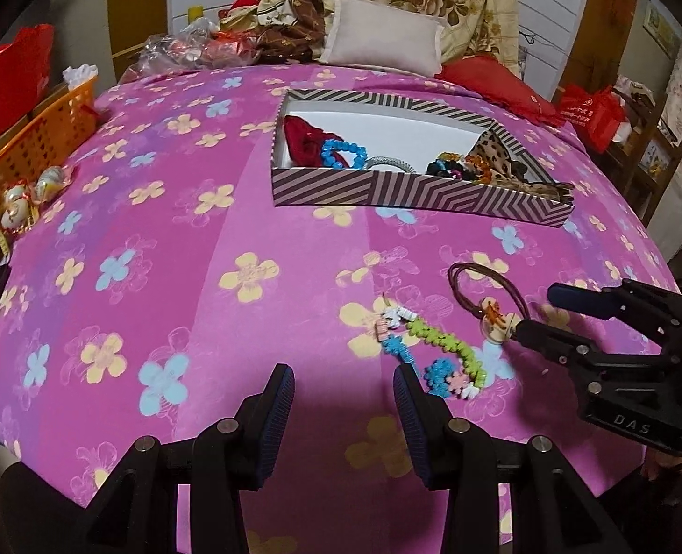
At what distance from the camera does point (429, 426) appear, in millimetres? I'd say 72 mm.
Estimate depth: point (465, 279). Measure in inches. Roughly 8.0 in.
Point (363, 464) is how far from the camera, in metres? It's about 0.123 m away.
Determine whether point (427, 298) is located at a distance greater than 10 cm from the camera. yes
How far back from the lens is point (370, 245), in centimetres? Its depth is about 21.3 cm.
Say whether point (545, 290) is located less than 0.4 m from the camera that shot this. yes
